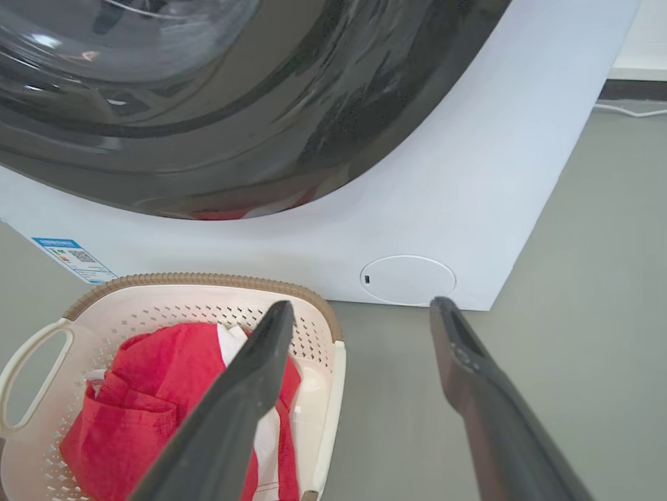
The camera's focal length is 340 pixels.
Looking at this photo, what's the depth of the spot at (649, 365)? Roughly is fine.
37 cm
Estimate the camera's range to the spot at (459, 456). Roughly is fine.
35 cm
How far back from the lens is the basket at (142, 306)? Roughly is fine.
39 cm
